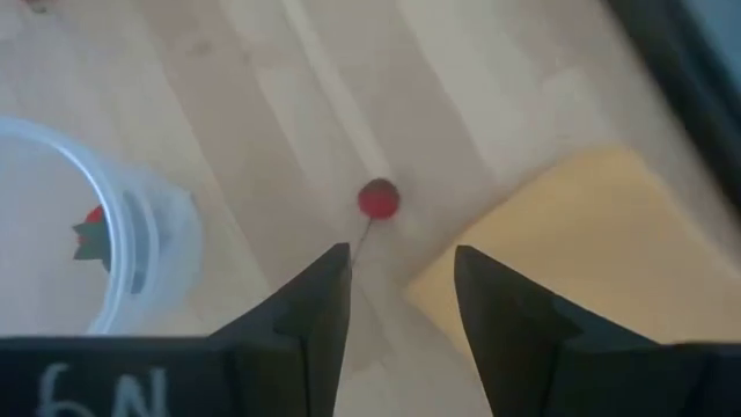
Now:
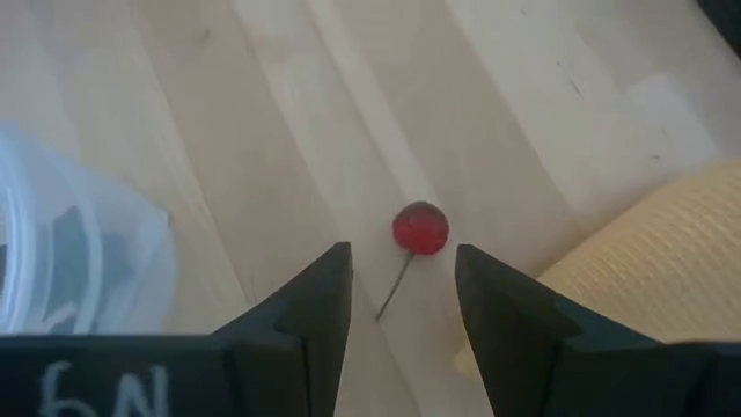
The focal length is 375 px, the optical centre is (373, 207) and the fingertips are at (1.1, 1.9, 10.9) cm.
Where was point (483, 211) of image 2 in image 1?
[428, 182]
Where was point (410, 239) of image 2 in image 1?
[371, 208]
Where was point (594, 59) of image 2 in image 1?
[518, 56]
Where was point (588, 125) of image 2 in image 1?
[511, 112]
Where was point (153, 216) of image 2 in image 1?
[179, 194]
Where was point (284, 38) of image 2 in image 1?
[269, 45]
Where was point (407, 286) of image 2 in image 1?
[370, 243]
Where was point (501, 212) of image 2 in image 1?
[442, 183]
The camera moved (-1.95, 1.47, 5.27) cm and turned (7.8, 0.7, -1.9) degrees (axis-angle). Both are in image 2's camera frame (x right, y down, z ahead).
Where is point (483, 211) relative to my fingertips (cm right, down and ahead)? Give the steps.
In image 1: (428, 182)
Lens distortion: small
With the camera's turn undone = (428, 182) rotated by (-7.8, -0.7, 1.9) degrees = (423, 235)
Parallax in x = 423 - 483 = -60 px
Pixels from centre = 423 - 373 = 50 px
Depth = (focal length * move right - pixels from centre * move ahead) / parallax = (375 * (-1.95) - 50 * 5.27) / (-60) = (-731.25 - 263.5) / (-60) = -994.75 / (-60) = 16.6 cm
Right of the camera = (x - centre x) * depth / focal length = (483 - 373) * 16.6 / 375 = 4.9 cm
Down from the camera = (y - centre y) * depth / focal length = (211 - 207) * 16.6 / 375 = 0.2 cm
From the fingertips = (right, down, depth) - fingertips = (4.9, 0.2, 16.6) - (1.1, 1.9, 10.9) = (3.8, -1.7, 5.7) cm
Would closing now pinch that exact spot? no
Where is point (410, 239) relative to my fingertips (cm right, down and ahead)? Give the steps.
In image 1: (371, 208)
Lens distortion: small
With the camera's turn undone = (371, 208) rotated by (-7.8, -0.7, 1.9) degrees = (365, 259)
Parallax in x = 365 - 410 = -45 px
Pixels from centre = 365 - 373 = -8 px
Depth = (focal length * move right - pixels from centre * move ahead) / parallax = (375 * (-1.95) - (-8) * 5.27) / (-45) = (-731.25 - (-42.16)) / (-45) = -689.09 / (-45) = 15.3 cm
Right of the camera = (x - centre x) * depth / focal length = (410 - 373) * 15.3 / 375 = 1.5 cm
Down from the camera = (y - centre y) * depth / focal length = (239 - 207) * 15.3 / 375 = 1.3 cm
From the fingertips = (right, down, depth) - fingertips = (1.5, 1.3, 15.3) - (1.1, 1.9, 10.9) = (0.4, -0.6, 4.4) cm
Would closing now pinch that exact spot? no
